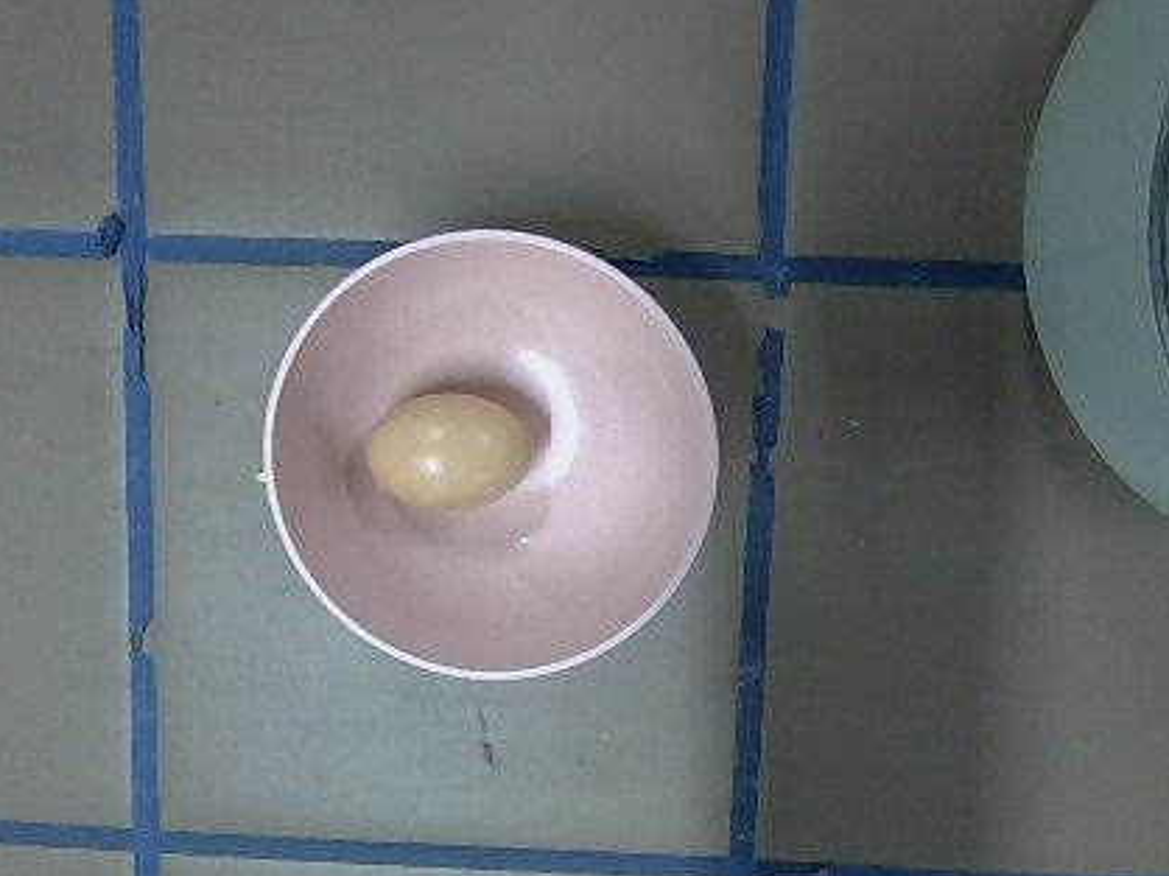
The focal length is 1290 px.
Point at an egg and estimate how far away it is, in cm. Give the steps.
Pixel: (448, 449)
Endpoints: (367, 450), (535, 450)
Apparent span = 535 - 367 = 168 px
Real span ~ 6.0 cm
Distance from the camera = focal length * real span / apparent span = 1290 * 6.0 / 168 = 46.1 cm
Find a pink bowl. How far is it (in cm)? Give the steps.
Pixel: (524, 586)
Endpoints: (267, 453), (717, 453)
Apparent span = 717 - 267 = 450 px
Real span ~ 14.8 cm
Distance from the camera = focal length * real span / apparent span = 1290 * 14.8 / 450 = 42.4 cm
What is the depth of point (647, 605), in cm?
42.4
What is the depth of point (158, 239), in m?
0.482
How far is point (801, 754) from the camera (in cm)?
50.6
